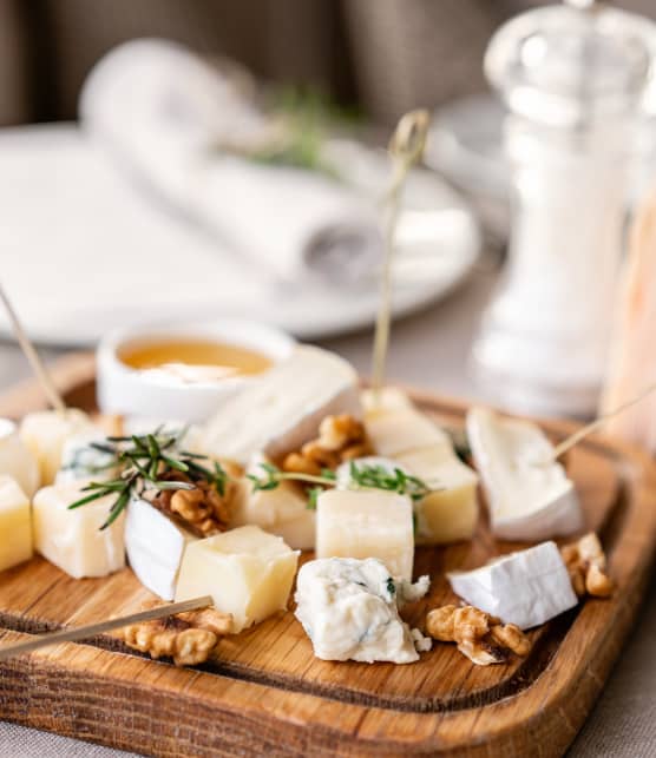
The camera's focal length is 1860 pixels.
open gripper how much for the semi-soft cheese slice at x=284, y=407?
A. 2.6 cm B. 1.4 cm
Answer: A
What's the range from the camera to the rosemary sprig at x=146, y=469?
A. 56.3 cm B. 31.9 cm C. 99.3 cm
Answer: A
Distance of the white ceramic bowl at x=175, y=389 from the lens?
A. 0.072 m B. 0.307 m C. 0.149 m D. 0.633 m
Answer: D
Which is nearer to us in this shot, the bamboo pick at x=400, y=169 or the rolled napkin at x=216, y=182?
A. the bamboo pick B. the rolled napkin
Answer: A
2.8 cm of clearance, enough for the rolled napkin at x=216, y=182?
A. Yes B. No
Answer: B
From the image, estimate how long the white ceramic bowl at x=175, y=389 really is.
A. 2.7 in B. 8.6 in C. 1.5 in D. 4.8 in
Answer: A
